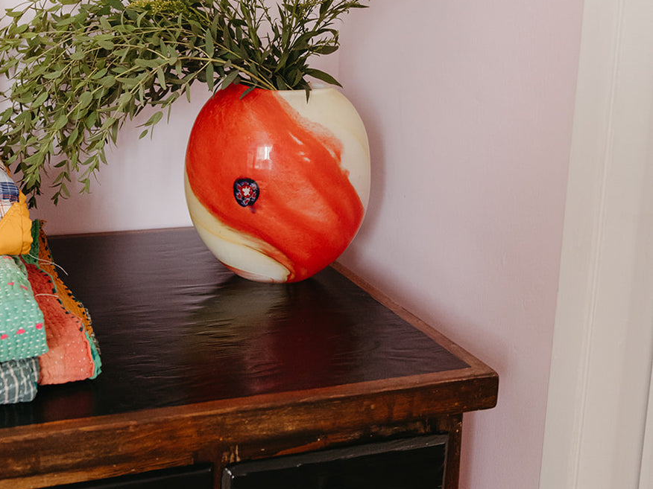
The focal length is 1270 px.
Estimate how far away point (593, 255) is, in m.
1.59
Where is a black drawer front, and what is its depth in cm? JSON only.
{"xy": [312, 487], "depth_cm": 150.4}
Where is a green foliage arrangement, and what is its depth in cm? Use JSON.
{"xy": [188, 27], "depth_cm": 174.7}
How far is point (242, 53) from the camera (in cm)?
175.1
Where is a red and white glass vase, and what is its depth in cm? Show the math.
Pixel: (276, 179)
Endpoints: (269, 281), (286, 89)
Span in the image = sqrt((286 - 269)^2 + (281 - 89)^2) = 193 px
Real span: about 26.7 cm
Depth = focal length * real span / span in the image = 1270 * 26.7 / 193 = 175.7 cm
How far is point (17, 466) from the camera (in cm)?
137.9
